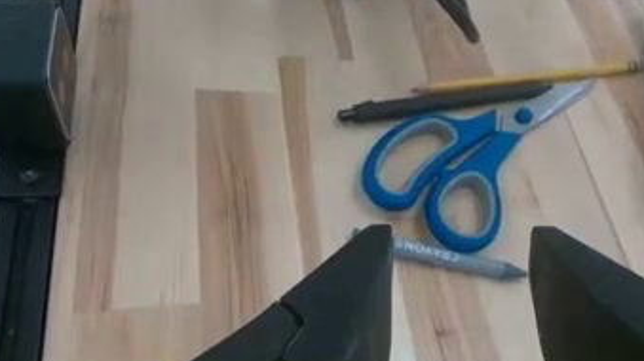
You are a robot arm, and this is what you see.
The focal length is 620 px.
Of the two sideways gaps around the grey pen at pixel 441,255, is the gap to the left border the smaller one? no
Rotate this image 180 degrees: would the black pen at pixel 403,105 then appear lower than the grey pen at pixel 441,255? yes
A caption banner slides in from one edge of the photo. From which edge, bottom or top, must it come to cover the black pen at pixel 403,105 before the grey pen at pixel 441,255? top
If the yellow pencil at pixel 523,78 and the black pen at pixel 403,105 got mixed up and traded places, where would the black pen at pixel 403,105 sit relative to the yellow pencil at pixel 523,78 afterward, left or right? right
Which of the two gets the larger horizontal pixel coordinate, the yellow pencil at pixel 523,78 or the black pen at pixel 403,105? the yellow pencil
To slide the grey pen at pixel 441,255 to the nearest side edge of the photo, which way should it move, right or left? right
